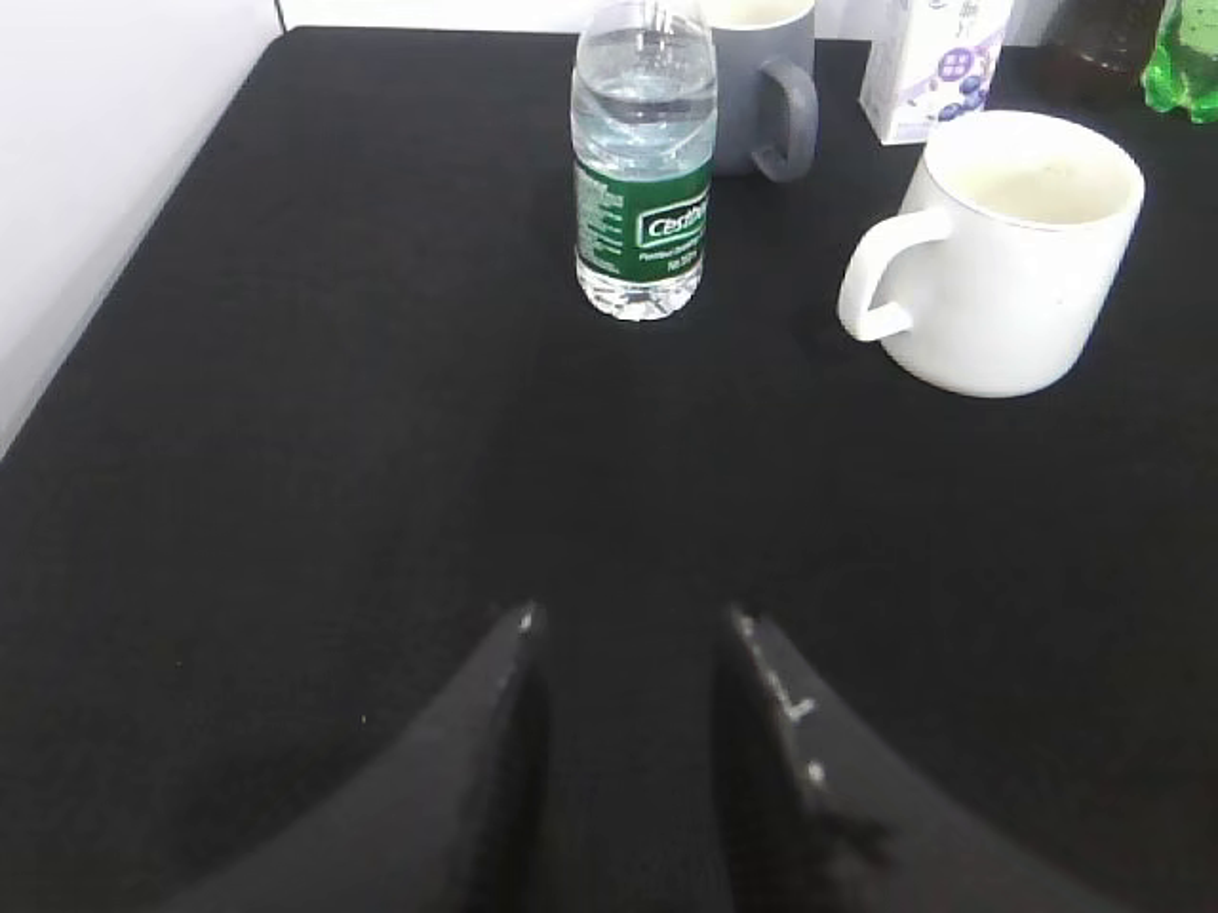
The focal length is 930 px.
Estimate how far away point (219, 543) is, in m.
0.339
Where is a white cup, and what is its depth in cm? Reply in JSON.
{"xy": [1000, 248], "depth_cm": 35.2}
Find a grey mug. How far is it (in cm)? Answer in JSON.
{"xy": [766, 84], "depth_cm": 45.9}
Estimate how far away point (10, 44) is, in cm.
42.8
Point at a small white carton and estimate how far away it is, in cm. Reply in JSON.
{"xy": [933, 69], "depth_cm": 49.6}
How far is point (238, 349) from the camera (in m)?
0.408
